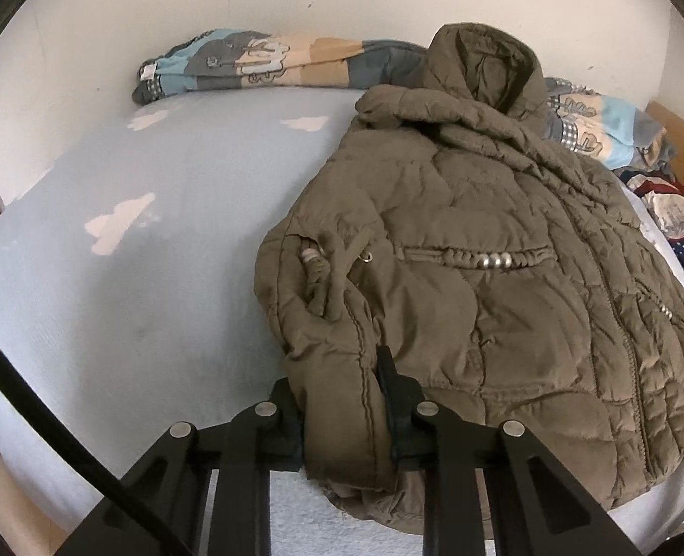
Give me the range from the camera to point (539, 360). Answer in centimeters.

11.8 centimeters or so.

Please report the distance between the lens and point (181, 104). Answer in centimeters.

51.9 centimeters.

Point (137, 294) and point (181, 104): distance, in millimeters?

Looks like 602 millimeters.

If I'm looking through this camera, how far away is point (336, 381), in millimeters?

Approximately 90 millimeters.

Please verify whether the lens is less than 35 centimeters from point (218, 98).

no

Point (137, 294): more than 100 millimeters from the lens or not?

yes

